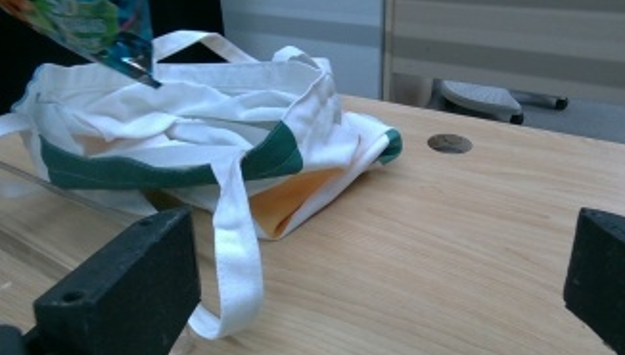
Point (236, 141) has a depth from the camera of 44.5 cm.
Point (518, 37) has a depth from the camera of 125.8 cm.
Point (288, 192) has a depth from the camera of 34.5 cm.
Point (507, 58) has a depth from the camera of 130.7 cm.
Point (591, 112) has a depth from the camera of 188.0 cm.
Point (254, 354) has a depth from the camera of 24.2 cm.
